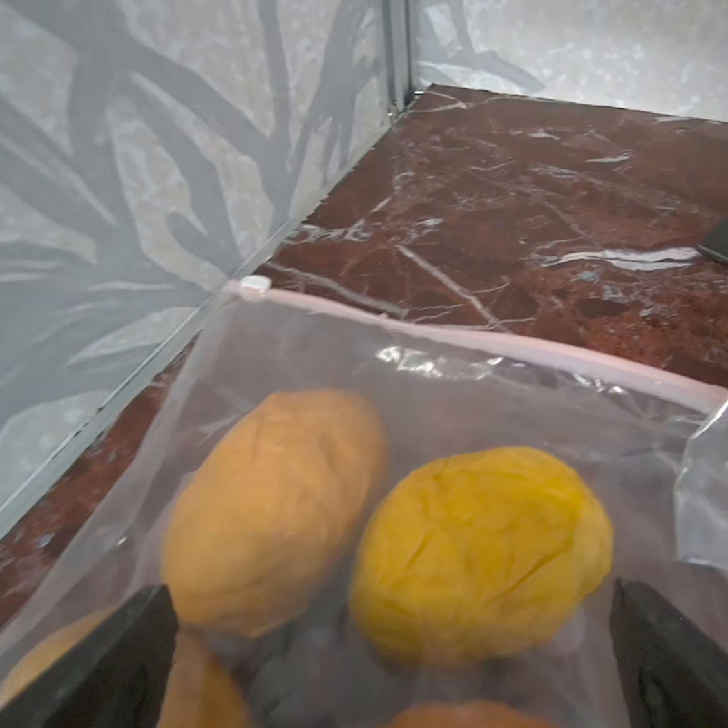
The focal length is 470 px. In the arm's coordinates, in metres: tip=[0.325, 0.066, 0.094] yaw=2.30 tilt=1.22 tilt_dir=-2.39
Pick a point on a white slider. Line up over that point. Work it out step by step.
White slider: pixel (255, 284)
Going straight down, the gripper lands at: (410, 689)
Offset right in the image ≈ -0.080 m
Offset up in the image ≈ 0.173 m
Image right, in the arm's axes = (cos(yaw), sin(yaw)) = (cos(2.30), sin(2.30)) = (-0.666, 0.746)
Image up, in the arm's axes = (-sin(yaw), cos(yaw)) = (-0.746, -0.666)
Move = offset right · image right + offset up · image up = -0.080 · (-0.666, 0.746) + 0.173 · (-0.746, -0.666) = (-0.076, -0.175) m
Goal = tip + move = (0.325, 0.066) + (-0.076, -0.175) = (0.249, -0.109) m
Distance to move = √((-0.076)² + (-0.175)²) = 0.191 m
Lined up before moving (within 0.02 m)? 0.191 ≥ 0.02, so no
